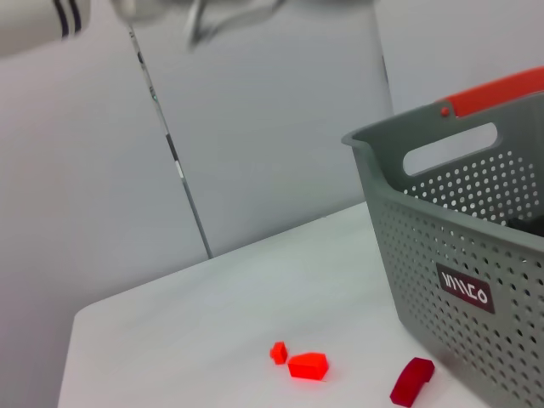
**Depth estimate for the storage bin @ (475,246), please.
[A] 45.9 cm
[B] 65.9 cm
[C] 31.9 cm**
C

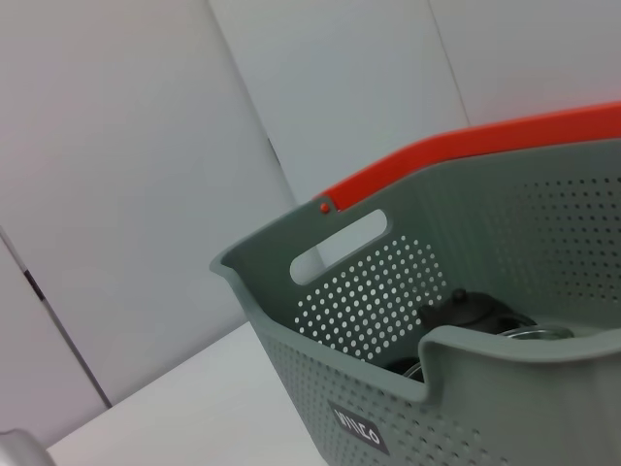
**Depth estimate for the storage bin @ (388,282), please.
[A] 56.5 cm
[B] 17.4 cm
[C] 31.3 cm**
A

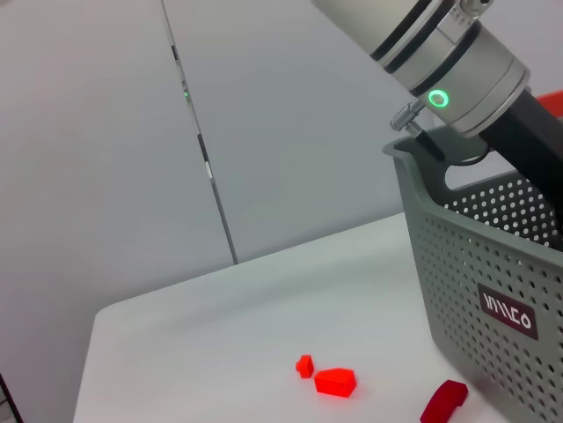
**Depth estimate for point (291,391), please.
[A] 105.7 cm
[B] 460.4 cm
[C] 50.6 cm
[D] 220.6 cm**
C

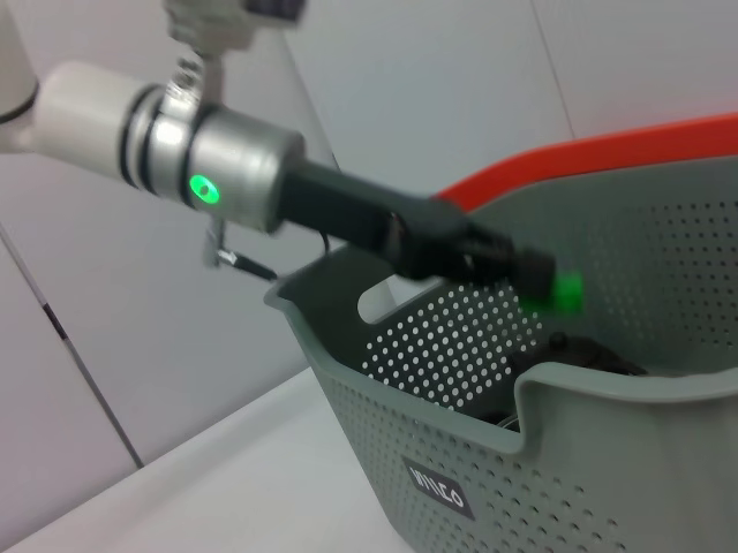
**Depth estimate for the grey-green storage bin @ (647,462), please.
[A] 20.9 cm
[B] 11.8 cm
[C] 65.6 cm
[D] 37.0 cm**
A

